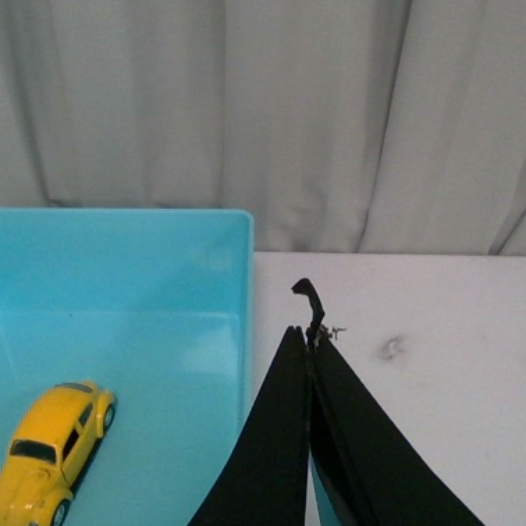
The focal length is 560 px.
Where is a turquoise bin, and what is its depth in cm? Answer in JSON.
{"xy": [13, 302], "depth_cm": 48.1}
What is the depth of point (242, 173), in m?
0.50
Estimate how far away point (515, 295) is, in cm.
51.6
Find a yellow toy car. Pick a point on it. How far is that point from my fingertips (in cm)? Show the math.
Where the fingertips would meet: at (291, 329), depth ≈ 10.2 cm
Yellow toy car: at (25, 503), depth ≈ 30.8 cm
Forward = object depth - fingertip depth = 30.8 - 10.2 = 20.6 cm
Right of the fingertips ≈ -13.1 cm
Down from the fingertips ≈ 14.1 cm
Total distance = √(forward² + right² + down²) = √(20.6² + (-13.1)² + 14.1²) = 28.2 cm
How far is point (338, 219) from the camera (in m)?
0.54
